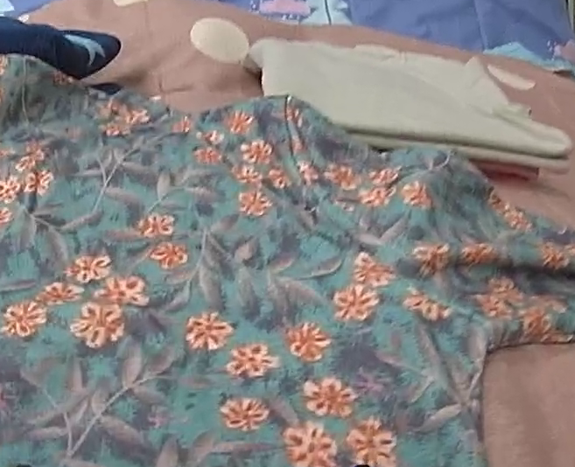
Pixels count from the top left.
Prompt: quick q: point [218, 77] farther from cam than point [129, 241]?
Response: Yes.

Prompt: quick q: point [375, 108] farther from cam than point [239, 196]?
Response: Yes.

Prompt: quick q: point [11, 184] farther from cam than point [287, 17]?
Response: No.

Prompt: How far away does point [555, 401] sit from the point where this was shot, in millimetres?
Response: About 190 millimeters.

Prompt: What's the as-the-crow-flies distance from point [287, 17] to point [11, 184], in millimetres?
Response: About 770 millimeters.

